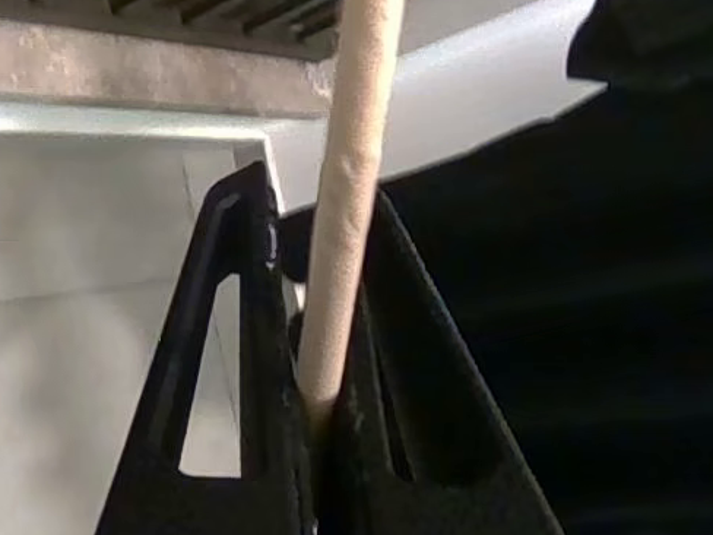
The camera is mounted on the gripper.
What distance separates the surface at (570, 148) from the camera, in cm? Tell me briefly.
It's roughly 81.0 cm from the lens.
What distance separates the surface at (111, 190) from the camera, in cm? Tell me briefly.
It's roughly 157.1 cm from the lens.
What distance separates the surface at (596, 189) from the camera, in cm? Tell me briefly.
It's roughly 80.0 cm from the lens.
What distance separates the surface at (460, 225) from the camera, in cm? Tell me briefly.
It's roughly 86.8 cm from the lens.
